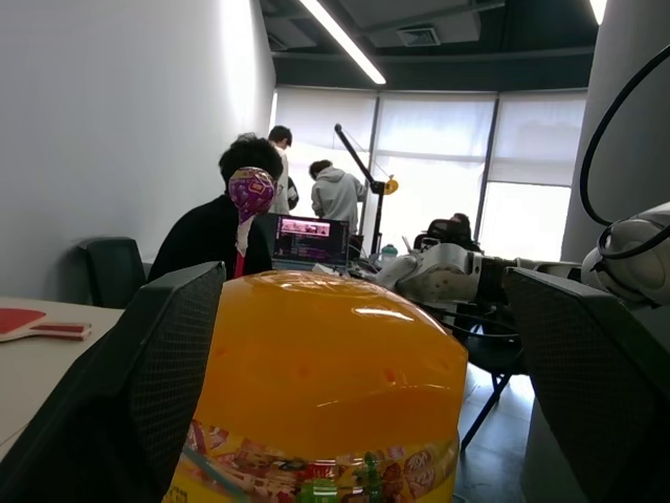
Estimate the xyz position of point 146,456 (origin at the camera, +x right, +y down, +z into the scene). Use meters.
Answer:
(-0.029, 0.031, 0.063)

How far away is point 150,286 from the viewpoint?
75mm

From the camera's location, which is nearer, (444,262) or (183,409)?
(183,409)

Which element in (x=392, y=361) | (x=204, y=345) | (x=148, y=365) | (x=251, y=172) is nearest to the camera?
(x=148, y=365)

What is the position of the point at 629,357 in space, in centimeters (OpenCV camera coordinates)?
(4.5, 1.6, 6.2)

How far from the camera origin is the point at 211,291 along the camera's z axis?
9.4 centimetres

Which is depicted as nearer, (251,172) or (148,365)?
(148,365)

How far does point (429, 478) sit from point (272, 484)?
57 millimetres

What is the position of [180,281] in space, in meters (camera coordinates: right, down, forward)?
(-0.029, 0.005, 0.079)

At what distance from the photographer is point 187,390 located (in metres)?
0.08

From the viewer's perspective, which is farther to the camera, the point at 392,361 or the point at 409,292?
the point at 409,292

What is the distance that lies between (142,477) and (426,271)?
1.200 ft

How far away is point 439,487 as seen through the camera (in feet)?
0.50

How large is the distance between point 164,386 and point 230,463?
0.09 m

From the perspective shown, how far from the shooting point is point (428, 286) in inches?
16.12

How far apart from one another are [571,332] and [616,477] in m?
0.02

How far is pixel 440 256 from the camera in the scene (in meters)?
0.41

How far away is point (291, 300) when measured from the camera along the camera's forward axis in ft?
0.51

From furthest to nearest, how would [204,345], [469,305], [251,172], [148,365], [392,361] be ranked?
[469,305] → [251,172] → [392,361] → [204,345] → [148,365]

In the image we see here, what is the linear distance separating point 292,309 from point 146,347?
9.0 centimetres

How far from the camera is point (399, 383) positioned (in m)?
0.14

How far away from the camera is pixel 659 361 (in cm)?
6.1
